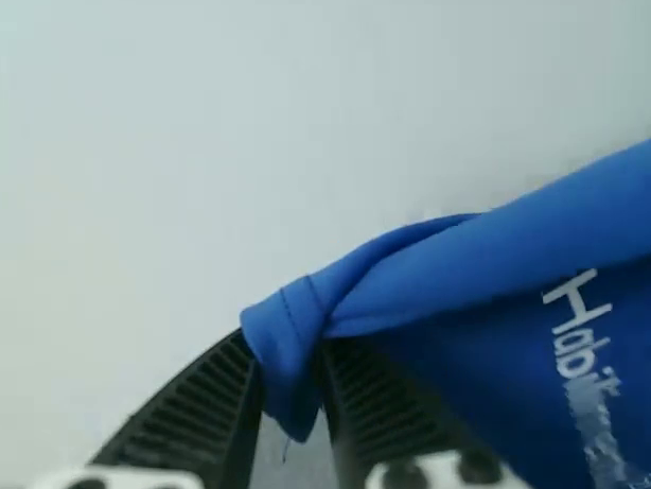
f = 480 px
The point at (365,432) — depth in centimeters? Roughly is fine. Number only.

9

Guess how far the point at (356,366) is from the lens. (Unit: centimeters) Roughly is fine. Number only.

11

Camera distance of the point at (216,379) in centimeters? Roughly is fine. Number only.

10

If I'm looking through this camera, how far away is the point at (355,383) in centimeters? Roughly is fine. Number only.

10

